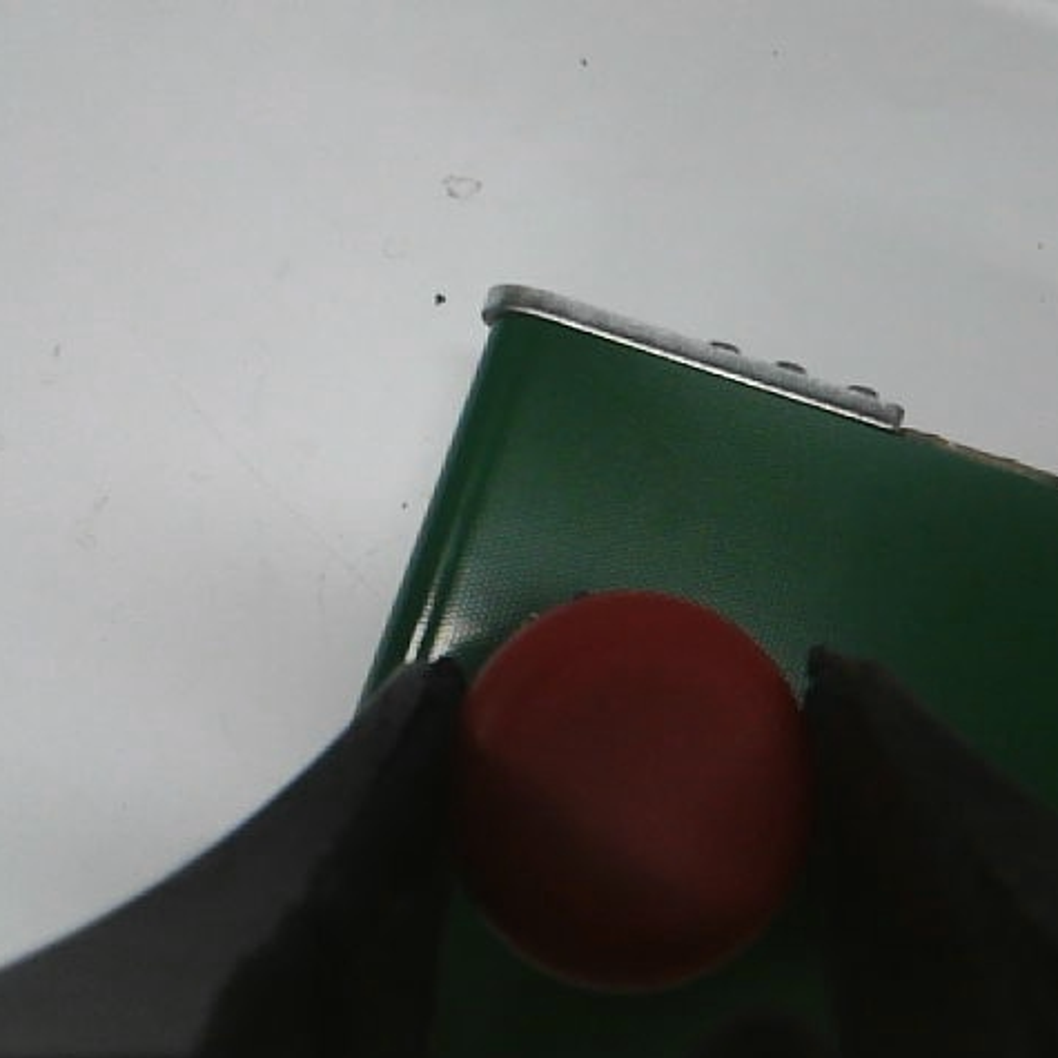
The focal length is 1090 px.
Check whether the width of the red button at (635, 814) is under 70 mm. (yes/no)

Yes.

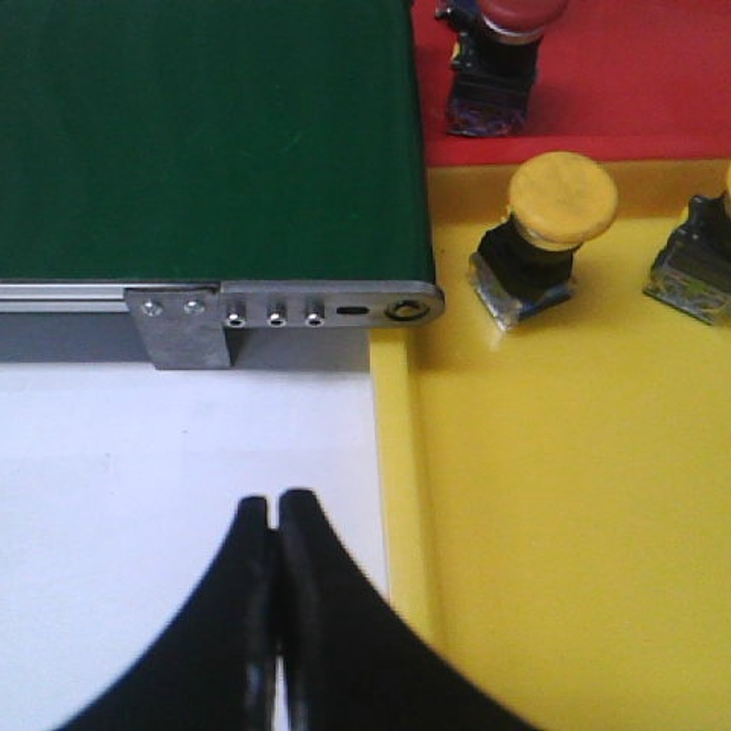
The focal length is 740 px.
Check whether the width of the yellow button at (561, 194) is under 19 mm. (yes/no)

No.

